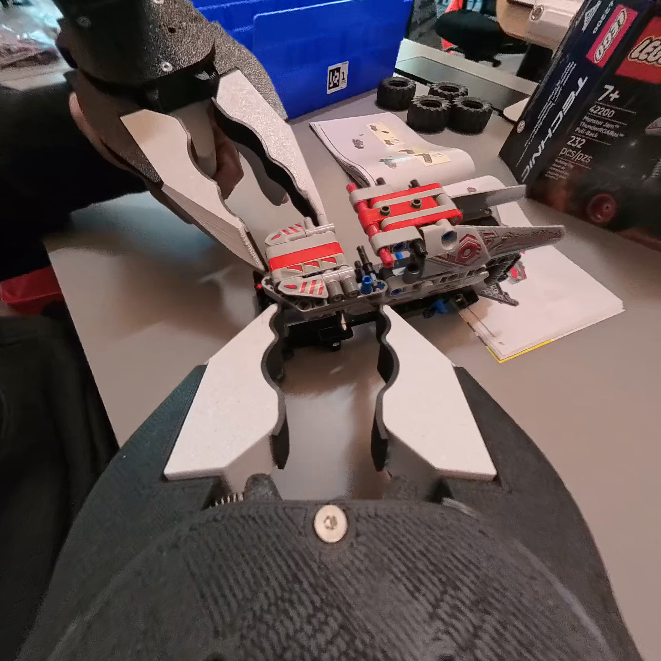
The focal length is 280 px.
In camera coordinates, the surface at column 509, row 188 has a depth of 164 millimetres.
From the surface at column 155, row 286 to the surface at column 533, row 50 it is 944 millimetres.
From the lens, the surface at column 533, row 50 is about 631 millimetres away.
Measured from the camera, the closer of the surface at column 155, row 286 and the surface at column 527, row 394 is the surface at column 527, row 394.
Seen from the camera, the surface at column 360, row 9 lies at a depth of 350 millimetres.
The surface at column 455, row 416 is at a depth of 74 millimetres.
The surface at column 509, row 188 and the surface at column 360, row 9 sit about 377 millimetres from each other.
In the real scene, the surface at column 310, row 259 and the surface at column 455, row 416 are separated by 99 millimetres, point to point.
